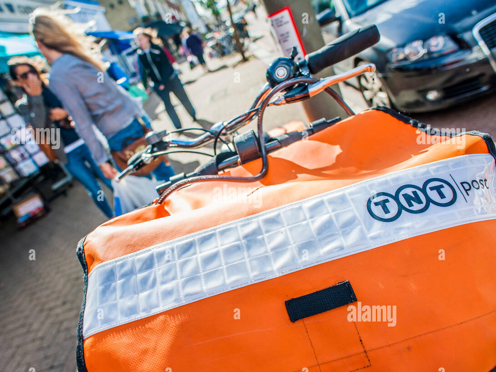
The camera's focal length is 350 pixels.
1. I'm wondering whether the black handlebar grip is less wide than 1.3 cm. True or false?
False.
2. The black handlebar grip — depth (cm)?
42.4
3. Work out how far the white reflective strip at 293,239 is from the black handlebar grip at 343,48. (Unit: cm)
25.6
